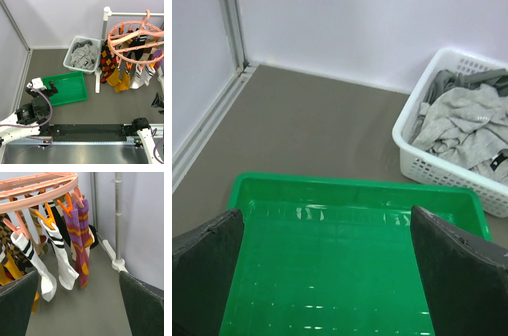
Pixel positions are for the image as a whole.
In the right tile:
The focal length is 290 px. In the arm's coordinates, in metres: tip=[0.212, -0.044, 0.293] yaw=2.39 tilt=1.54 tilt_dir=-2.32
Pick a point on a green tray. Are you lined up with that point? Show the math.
Green tray: pixel (335, 258)
Spot straight below the gripper: (308, 326)
Error right in the picture ≈ 0.037 m
Error up in the picture ≈ 0.094 m
Picture right, in the arm's axes = (cos(yaw), sin(yaw)) = (cos(2.39), sin(2.39)) = (-0.731, 0.683)
Picture up, in the arm's axes = (-sin(yaw), cos(yaw)) = (-0.683, -0.731)
Move = error right × picture right + error up × picture up = 0.037 × (-0.731, 0.683) + 0.094 × (-0.683, -0.731) = (-0.091, -0.043) m
New position = tip + move = (0.212, -0.044) + (-0.091, -0.043) = (0.121, -0.087) m
Distance to move = √((-0.091)² + (-0.043)²) = 0.101 m
Lined up (within 0.02 m)? 0.101 ≥ 0.02, so no
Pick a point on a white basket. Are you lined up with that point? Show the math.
White basket: pixel (430, 165)
Spot straight below the gripper: (308, 326)
Error right in the picture ≈ 0.176 m
Error up in the picture ≈ 0.213 m
Picture right, in the arm's axes = (cos(yaw), sin(yaw)) = (cos(2.39), sin(2.39)) = (-0.731, 0.683)
Picture up, in the arm's axes = (-sin(yaw), cos(yaw)) = (-0.683, -0.731)
Move = error right × picture right + error up × picture up = 0.176 × (-0.731, 0.683) + 0.213 × (-0.683, -0.731) = (-0.274, -0.035) m
New position = tip + move = (0.212, -0.044) + (-0.274, -0.035) = (-0.062, -0.079) m
Distance to move = √((-0.274)² + (-0.035)²) = 0.276 m
Lined up (within 0.02 m)? 0.276 ≥ 0.02, so no
